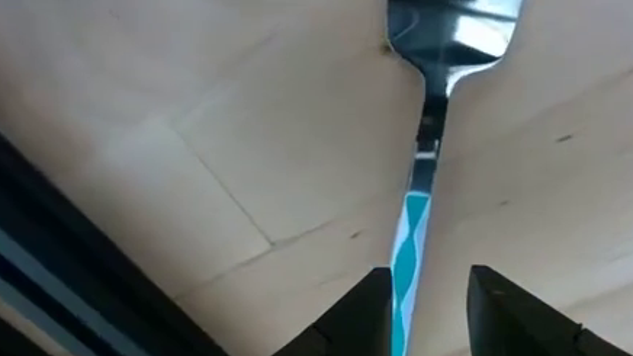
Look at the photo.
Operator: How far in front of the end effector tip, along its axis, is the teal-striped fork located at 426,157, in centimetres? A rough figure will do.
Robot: ~2 cm
